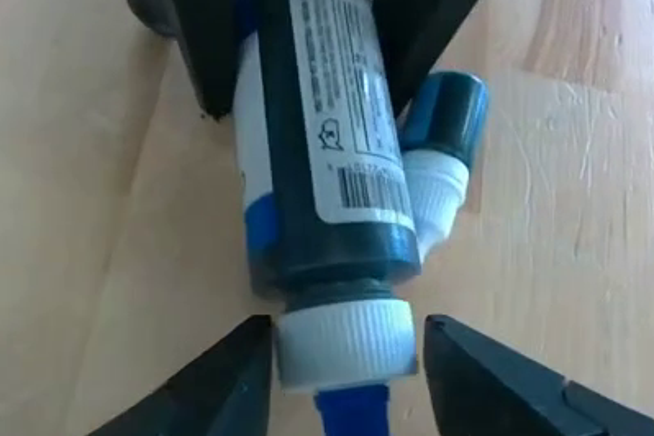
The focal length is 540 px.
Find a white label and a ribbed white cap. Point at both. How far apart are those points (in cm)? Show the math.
White label: pixel (349, 122), depth: about 9.7 cm
Ribbed white cap: pixel (346, 343), depth: about 9.0 cm
Offset across the image: about 3.9 cm
Depth offset = 9.7 - 9.0 = 0.7 cm
Total distance = sqrt(offset across the image^2 + depth offset^2) = sqrt(3.9^2 + 0.7^2) = 4.0 cm
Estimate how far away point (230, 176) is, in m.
0.129
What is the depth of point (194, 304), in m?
0.119
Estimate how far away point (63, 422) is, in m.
0.108
